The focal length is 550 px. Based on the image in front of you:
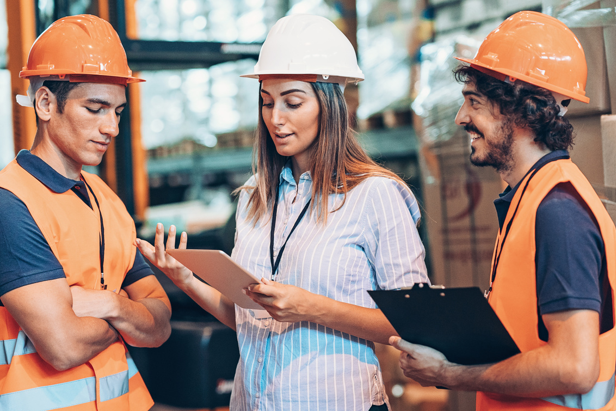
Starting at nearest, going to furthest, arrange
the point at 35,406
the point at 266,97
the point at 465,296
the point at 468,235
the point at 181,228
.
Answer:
the point at 465,296 < the point at 35,406 < the point at 266,97 < the point at 468,235 < the point at 181,228

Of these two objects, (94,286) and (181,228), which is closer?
(94,286)

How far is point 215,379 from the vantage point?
3481mm

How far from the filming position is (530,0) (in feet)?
12.6

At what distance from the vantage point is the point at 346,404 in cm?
157

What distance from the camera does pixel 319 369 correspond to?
157cm

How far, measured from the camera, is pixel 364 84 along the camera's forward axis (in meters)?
5.51

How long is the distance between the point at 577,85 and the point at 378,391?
1016mm

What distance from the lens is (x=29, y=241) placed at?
1483 millimetres

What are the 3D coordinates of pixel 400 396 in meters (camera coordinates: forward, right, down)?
(4.17, 0.70, 1.44)

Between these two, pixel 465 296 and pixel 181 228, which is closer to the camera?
pixel 465 296

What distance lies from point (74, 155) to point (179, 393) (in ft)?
7.39

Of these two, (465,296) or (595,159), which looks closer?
(465,296)

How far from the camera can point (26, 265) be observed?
147 centimetres

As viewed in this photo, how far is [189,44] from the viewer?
3321 mm

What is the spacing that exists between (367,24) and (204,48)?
274 centimetres

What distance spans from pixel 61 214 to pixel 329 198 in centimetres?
80

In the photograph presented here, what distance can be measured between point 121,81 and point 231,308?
85 centimetres

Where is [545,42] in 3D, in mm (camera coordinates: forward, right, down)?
(1451, 624, -428)

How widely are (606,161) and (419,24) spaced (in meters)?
3.33

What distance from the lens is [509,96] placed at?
1473 mm

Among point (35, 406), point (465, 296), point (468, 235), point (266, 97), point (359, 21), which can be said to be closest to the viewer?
point (465, 296)

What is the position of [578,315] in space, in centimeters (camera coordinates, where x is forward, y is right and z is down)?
(119, 58, 24)
